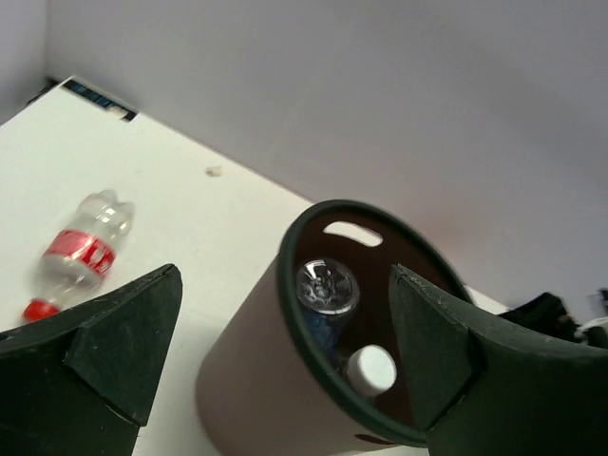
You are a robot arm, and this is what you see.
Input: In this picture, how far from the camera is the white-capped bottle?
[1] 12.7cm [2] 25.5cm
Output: 2
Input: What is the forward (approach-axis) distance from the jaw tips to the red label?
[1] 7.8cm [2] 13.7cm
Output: 2
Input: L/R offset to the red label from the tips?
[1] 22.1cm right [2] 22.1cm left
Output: 2
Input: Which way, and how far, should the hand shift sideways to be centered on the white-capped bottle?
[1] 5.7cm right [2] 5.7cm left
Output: 1
